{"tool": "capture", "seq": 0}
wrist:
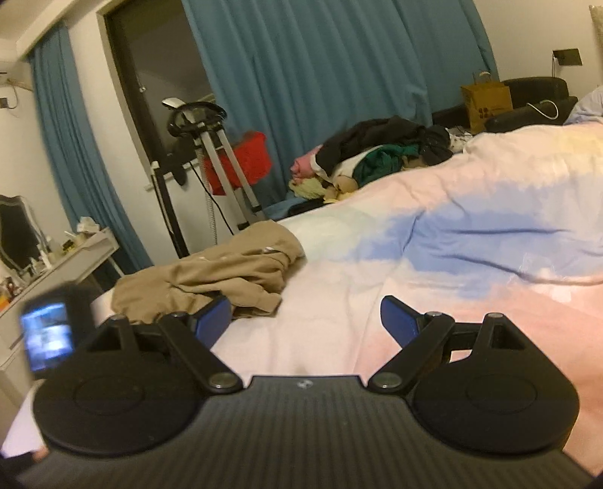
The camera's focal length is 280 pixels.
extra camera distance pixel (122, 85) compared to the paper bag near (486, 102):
35.5 cm
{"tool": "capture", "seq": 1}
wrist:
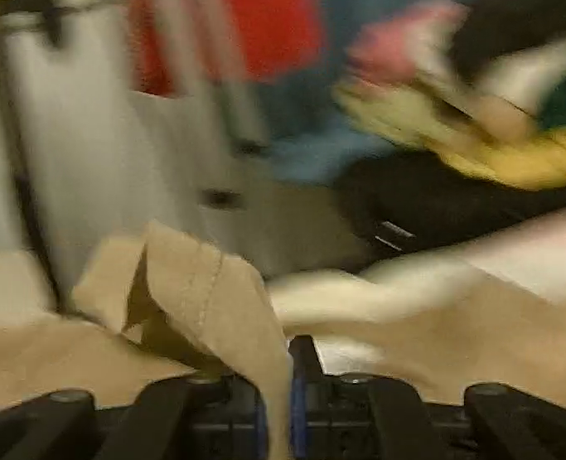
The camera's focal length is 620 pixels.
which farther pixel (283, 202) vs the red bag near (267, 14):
pixel (283, 202)
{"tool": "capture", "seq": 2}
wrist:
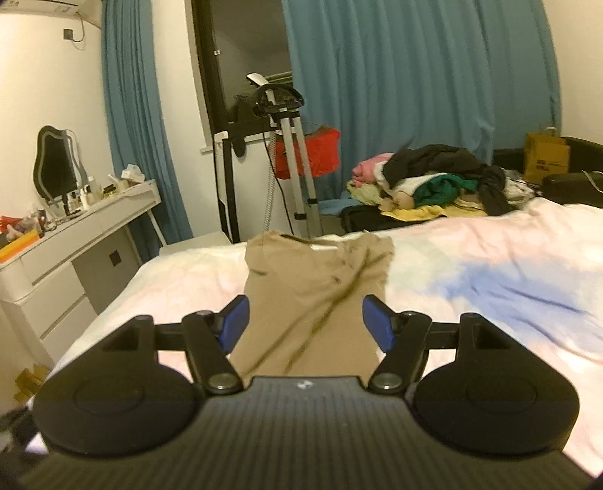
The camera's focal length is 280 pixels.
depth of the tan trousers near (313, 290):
38.3 cm
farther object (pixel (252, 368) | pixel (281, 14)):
pixel (281, 14)
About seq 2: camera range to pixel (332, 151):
119.0 cm
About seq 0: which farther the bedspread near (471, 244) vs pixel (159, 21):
pixel (159, 21)
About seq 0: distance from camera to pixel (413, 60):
114.3 cm
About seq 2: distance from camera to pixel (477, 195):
101.9 cm
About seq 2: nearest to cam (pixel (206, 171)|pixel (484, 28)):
pixel (484, 28)
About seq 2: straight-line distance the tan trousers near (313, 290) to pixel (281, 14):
178.5 cm
